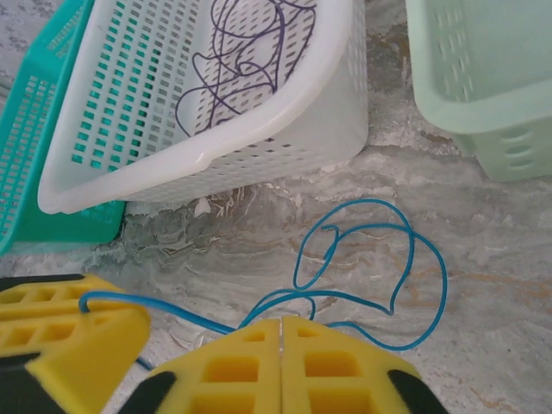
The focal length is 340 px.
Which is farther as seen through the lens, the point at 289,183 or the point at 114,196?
the point at 289,183

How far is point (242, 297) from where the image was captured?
0.779 ft

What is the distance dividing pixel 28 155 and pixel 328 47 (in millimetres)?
548

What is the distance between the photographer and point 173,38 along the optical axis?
35.6 cm

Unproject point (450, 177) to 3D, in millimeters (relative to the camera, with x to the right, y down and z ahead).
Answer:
(89, -16, 173)

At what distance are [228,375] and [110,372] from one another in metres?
0.077

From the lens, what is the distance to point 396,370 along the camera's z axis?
6.3cm

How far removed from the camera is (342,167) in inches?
8.52

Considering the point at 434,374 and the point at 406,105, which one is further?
the point at 406,105

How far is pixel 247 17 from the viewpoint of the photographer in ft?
1.084

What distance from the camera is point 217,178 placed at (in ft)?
0.721

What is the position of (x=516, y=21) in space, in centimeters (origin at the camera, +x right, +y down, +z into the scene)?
(12.3, -9.6, 17.2)

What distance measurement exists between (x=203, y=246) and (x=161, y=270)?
0.057m

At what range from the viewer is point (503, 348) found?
13.9cm

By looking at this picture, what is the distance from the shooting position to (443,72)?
0.116 meters

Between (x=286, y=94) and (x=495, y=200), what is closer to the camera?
(x=286, y=94)

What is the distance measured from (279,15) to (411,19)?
214mm

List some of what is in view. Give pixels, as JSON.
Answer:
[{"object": "blue cable", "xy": [405, 259]}]
